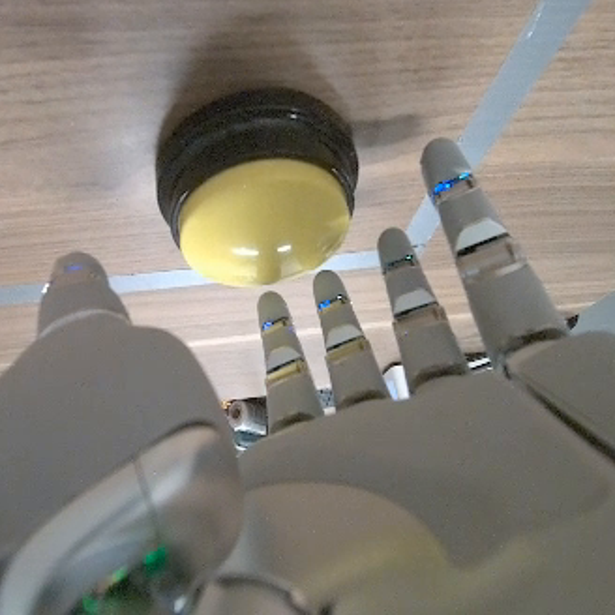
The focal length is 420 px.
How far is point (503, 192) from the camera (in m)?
0.217
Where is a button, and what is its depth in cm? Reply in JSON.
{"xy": [261, 197], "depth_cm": 14.9}
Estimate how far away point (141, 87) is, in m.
0.143
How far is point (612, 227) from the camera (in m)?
0.262
